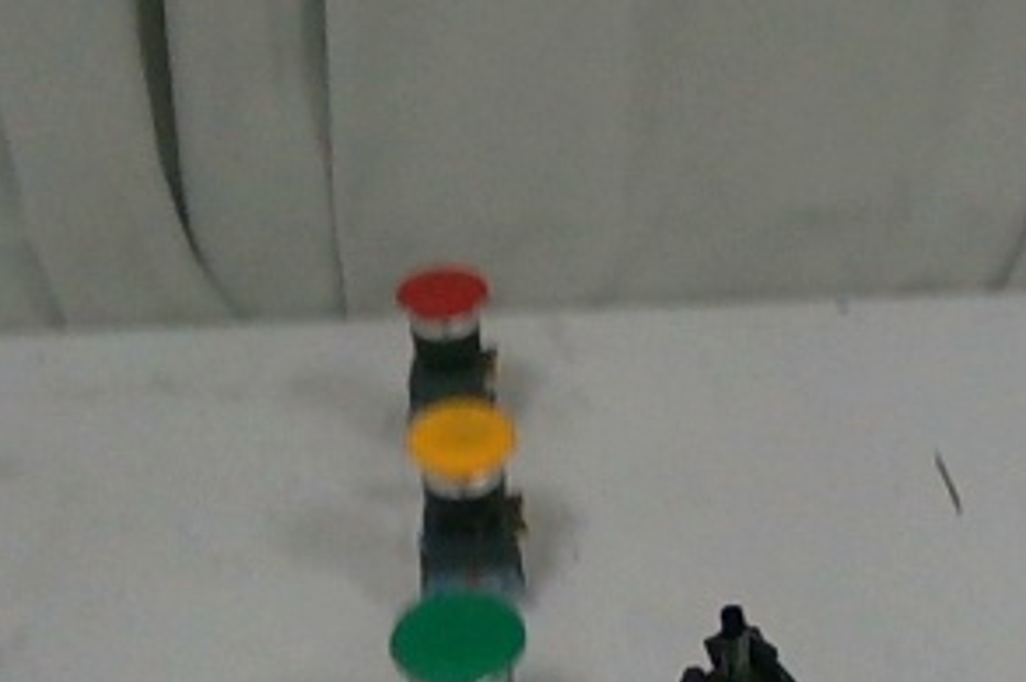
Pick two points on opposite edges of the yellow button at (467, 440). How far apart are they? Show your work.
Actual size ≈ 3.5 cm
Edge pixels: (411, 440), (513, 440)
Size in pixels = 513 − 411 = 102 px
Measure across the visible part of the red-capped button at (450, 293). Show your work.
Actual size ≈ 3.6 cm
Edge pixels: (397, 293), (484, 293)
Size in pixels = 484 − 397 = 87 px
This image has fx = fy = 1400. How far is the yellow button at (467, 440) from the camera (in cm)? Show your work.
Depth = focal length × actual size / size in pixels = 1400 × 3.5 / 102 = 48.0 cm
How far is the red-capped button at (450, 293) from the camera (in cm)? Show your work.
Depth = focal length × actual size / size in pixels = 1400 × 3.6 / 87 = 57.9 cm
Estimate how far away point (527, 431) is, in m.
0.62
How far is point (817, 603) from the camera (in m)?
0.51
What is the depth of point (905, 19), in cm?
61.2
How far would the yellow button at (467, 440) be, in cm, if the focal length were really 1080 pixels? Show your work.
Depth = focal length × actual size / size in pixels = 1080 × 3.5 / 102 = 37.1 cm
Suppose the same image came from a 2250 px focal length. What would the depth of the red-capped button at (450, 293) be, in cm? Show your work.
Depth = focal length × actual size / size in pixels = 2250 × 3.6 / 87 = 93.1 cm
